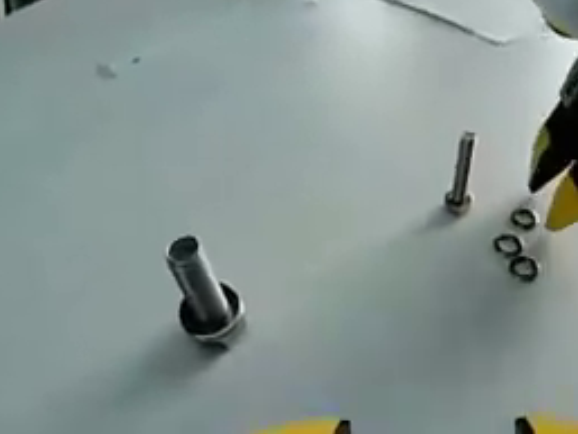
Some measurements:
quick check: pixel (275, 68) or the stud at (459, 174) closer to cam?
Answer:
The stud at (459, 174) sits closer.
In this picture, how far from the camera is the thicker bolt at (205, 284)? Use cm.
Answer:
The depth is 23.4 cm.
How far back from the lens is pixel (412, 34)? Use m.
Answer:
It's 0.512 m away.
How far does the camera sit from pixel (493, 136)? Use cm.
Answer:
Somewhere near 36.1 cm.
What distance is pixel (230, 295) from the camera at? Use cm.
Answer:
26.8 cm.
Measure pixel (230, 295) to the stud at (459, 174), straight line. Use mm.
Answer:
Best guess: 161 mm.
